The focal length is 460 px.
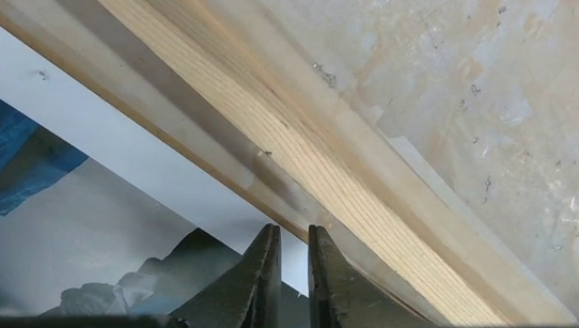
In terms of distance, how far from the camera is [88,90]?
0.129m

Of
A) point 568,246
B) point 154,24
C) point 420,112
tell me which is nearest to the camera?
point 154,24

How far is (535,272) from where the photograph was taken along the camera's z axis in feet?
0.658

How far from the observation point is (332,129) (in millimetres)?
157

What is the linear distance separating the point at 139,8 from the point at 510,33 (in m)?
0.127

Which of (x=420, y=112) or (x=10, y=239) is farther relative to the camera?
(x=420, y=112)

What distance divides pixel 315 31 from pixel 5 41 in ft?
0.284

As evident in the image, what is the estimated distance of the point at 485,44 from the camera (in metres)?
0.164

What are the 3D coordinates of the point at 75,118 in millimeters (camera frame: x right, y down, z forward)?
(-60, -13, 130)

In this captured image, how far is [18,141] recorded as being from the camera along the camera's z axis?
12.8cm

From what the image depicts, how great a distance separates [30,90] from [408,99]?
118 millimetres

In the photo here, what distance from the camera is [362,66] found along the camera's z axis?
0.154 metres

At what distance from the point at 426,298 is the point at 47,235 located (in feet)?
0.414

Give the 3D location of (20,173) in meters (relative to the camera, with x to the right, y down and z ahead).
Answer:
(-0.076, 0.003, 0.131)

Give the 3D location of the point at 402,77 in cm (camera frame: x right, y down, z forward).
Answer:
(3.9, -3.0, 15.9)

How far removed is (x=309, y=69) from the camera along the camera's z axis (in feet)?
0.491

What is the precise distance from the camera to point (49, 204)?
0.135m

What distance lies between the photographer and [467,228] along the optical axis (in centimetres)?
18.4

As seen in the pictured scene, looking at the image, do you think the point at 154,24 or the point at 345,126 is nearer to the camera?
the point at 154,24

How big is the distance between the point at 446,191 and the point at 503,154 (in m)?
0.028

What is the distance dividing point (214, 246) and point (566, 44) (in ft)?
0.491

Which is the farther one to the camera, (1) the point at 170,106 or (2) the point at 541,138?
(2) the point at 541,138

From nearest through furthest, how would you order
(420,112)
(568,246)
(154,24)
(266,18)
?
(154,24) < (266,18) < (420,112) < (568,246)
